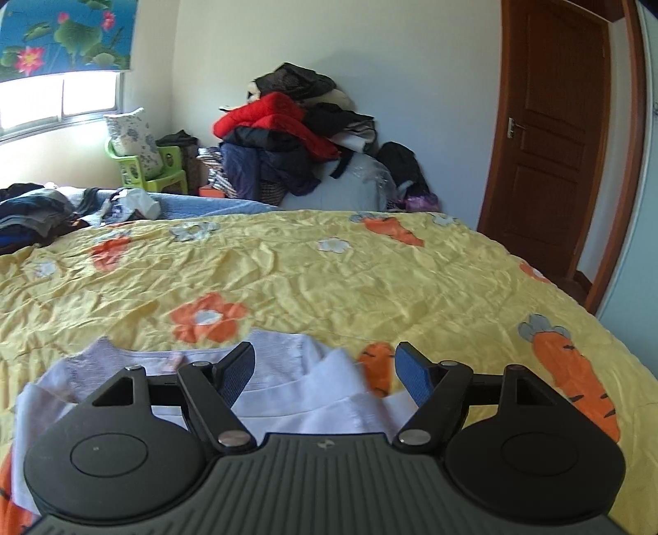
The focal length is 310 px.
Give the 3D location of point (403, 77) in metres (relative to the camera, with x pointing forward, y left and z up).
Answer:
(1.634, -0.499, 1.252)

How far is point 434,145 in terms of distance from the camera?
1.770m

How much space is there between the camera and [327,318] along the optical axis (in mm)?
367

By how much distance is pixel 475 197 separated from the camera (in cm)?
182.7

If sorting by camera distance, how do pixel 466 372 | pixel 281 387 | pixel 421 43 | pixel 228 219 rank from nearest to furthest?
1. pixel 466 372
2. pixel 281 387
3. pixel 228 219
4. pixel 421 43

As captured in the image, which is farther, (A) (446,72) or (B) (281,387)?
(A) (446,72)

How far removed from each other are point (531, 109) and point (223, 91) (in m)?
2.238

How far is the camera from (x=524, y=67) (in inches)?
51.93

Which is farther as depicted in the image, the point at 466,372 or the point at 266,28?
the point at 266,28

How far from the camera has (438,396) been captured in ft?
0.254

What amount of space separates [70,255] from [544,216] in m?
2.404

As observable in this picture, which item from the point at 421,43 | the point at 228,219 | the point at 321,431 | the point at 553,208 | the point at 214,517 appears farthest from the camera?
the point at 553,208

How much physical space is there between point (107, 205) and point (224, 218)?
38.6 centimetres

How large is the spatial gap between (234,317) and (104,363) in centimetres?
16.5

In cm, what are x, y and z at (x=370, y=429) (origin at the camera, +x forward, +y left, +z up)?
(20.6, -3.3, -11.5)

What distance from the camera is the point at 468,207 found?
186.5cm

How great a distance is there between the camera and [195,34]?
1871 mm

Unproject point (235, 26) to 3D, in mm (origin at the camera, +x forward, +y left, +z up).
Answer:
(1759, 700, 1933)

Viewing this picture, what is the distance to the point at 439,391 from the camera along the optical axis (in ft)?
0.265

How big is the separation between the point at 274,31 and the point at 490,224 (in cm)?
206.8

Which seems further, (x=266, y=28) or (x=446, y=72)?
(x=266, y=28)

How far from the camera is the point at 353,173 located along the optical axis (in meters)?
1.565

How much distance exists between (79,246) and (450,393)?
69.7cm
